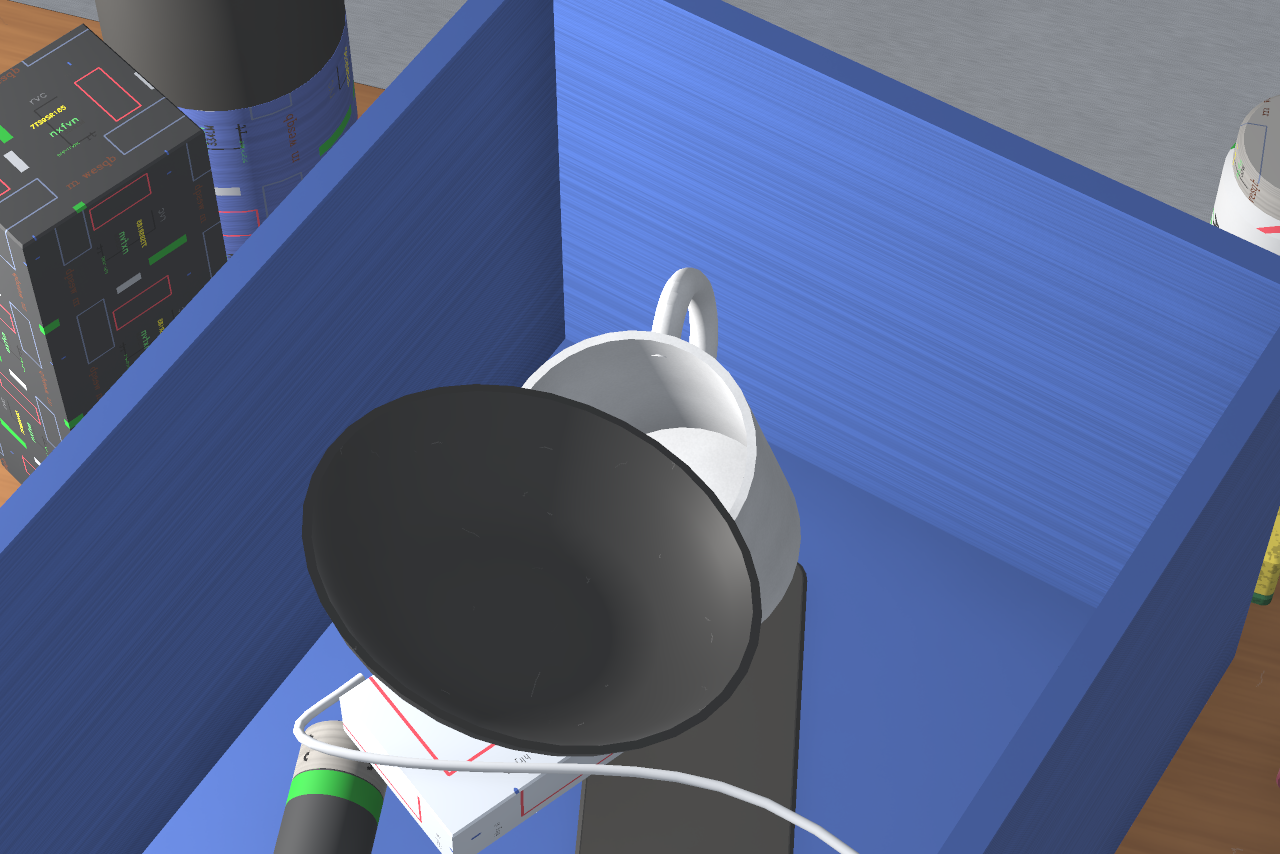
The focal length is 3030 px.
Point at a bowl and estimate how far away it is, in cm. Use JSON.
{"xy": [531, 570], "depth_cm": 95.1}
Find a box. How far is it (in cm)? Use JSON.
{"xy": [90, 234], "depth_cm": 100.7}
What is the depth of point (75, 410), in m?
1.063
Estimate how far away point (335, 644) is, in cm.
112.1
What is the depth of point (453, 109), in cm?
101.8
